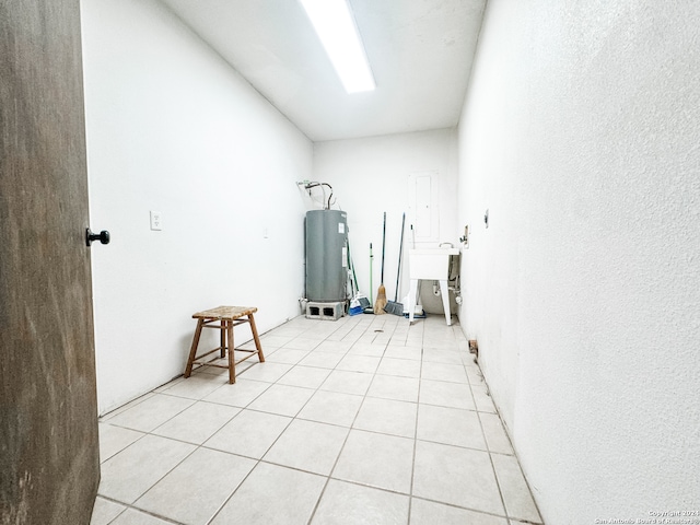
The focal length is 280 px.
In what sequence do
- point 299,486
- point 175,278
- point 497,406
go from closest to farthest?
point 299,486, point 497,406, point 175,278

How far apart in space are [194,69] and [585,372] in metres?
2.81

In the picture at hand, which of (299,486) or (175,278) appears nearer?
(299,486)

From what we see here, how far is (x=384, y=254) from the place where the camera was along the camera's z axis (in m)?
4.12

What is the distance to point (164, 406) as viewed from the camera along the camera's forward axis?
5.19 ft

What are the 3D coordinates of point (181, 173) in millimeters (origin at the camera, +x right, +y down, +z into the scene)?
(-1196, -631, 1974)

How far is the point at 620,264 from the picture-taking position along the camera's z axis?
556 mm

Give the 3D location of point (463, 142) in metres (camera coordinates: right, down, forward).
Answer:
(1.28, -1.36, 3.16)

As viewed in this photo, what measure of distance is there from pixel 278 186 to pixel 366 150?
1584 millimetres

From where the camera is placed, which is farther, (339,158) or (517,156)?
(339,158)

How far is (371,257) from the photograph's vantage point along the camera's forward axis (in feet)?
13.6

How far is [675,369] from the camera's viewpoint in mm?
432

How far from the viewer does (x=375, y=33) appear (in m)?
2.09

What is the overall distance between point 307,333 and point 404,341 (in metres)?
1.02

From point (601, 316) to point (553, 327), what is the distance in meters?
0.24

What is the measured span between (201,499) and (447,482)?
89 centimetres

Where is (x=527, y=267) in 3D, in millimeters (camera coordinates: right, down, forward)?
(673, 19, 1056)

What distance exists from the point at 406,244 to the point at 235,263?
94.9 inches

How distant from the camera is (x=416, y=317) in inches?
147

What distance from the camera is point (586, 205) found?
26.5 inches

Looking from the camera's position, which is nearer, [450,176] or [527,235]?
[527,235]

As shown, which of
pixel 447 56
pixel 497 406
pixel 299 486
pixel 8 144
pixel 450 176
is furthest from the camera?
pixel 450 176

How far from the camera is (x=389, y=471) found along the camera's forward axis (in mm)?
1099
